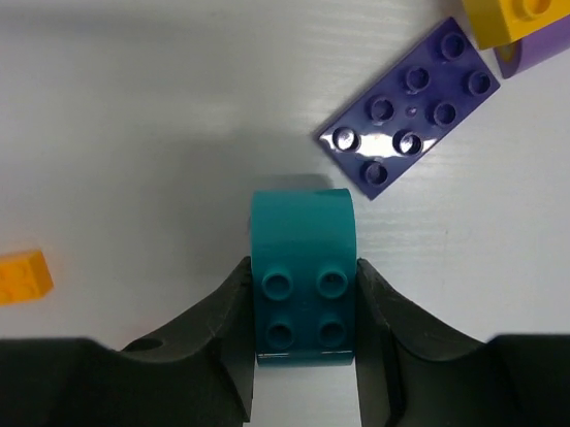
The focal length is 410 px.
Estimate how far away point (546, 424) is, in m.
0.032
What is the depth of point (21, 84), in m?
0.135
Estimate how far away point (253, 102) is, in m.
0.146
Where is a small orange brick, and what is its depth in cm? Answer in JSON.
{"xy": [18, 276], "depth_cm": 14.2}
